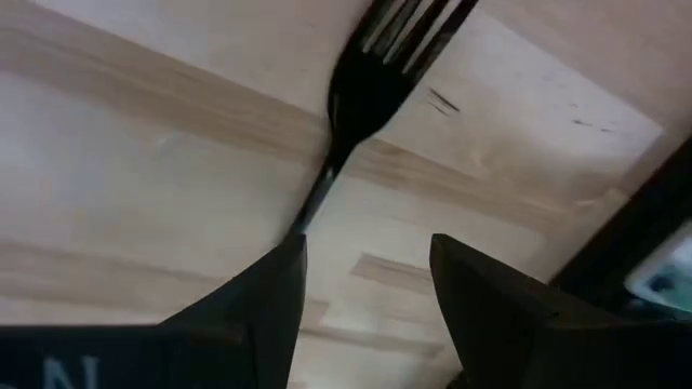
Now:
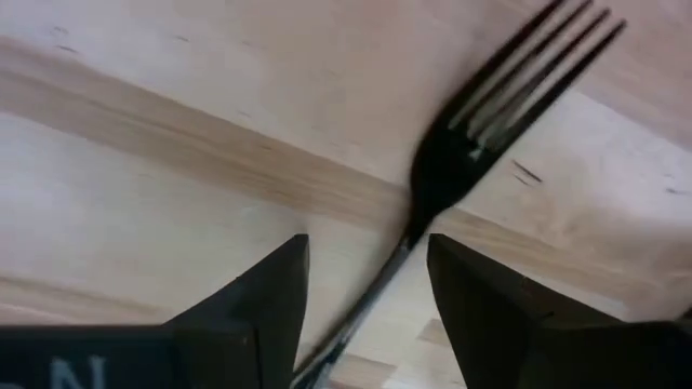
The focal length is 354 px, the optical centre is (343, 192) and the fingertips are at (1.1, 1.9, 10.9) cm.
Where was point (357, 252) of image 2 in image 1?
[279, 183]
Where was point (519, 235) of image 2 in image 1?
[440, 166]
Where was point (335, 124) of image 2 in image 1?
[249, 48]
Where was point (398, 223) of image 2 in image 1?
[318, 152]
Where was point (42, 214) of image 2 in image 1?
out of view
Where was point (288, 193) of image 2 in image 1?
[205, 124]
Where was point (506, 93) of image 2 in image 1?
[417, 11]
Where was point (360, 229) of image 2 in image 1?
[281, 159]
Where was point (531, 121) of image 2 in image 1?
[444, 45]
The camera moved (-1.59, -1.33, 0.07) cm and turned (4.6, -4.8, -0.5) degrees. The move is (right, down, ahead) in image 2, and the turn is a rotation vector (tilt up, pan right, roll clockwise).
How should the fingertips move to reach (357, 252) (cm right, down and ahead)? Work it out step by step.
Match in image 1: (279, 183)
Lens distortion: small
Without the rotation = (279, 183) rotated by (-4.6, 4.8, 0.5) degrees = (309, 211)
Disparity in x = 309 - 357 = -48 px
Pixels from centre = 309 - 343 = -34 px
Depth = (focal length × move right - pixels from centre × move ahead) / disparity = (354 × (-1.59) - (-34) × 0.07) / (-48) = (-562.86 - (-2.38)) / (-48) = -560.48 / (-48) = 11.7 cm
Right of the camera = (x - centre x) × depth / focal length = (357 - 343) × 11.7 / 354 = 0.5 cm
Down from the camera = (y - centre y) × depth / focal length = (252 - 192) × 11.7 / 354 = 2.0 cm
From the fingertips = (right, down, depth) - fingertips = (0.5, 2.0, 11.7) - (1.1, 1.9, 10.9) = (-0.6, 0.1, 0.8) cm
Between the fingers? maybe
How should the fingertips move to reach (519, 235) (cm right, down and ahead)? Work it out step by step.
Match in image 1: (440, 166)
Lens distortion: small
Without the rotation = (440, 166) rotated by (-4.6, 4.8, 0.5) degrees = (473, 195)
Disparity in x = 473 - 519 = -46 px
Pixels from centre = 473 - 343 = 130 px
Depth = (focal length × move right - pixels from centre × move ahead) / disparity = (354 × (-1.59) - 130 × 0.07) / (-46) = (-562.86 - 9.1) / (-46) = -571.96 / (-46) = 12.4 cm
Right of the camera = (x - centre x) × depth / focal length = (519 - 343) × 12.4 / 354 = 6.2 cm
Down from the camera = (y - centre y) × depth / focal length = (235 - 192) × 12.4 / 354 = 1.5 cm
From the fingertips = (right, down, depth) - fingertips = (6.2, 1.5, 12.4) - (1.1, 1.9, 10.9) = (5.1, -0.4, 1.5) cm
Between the fingers? no
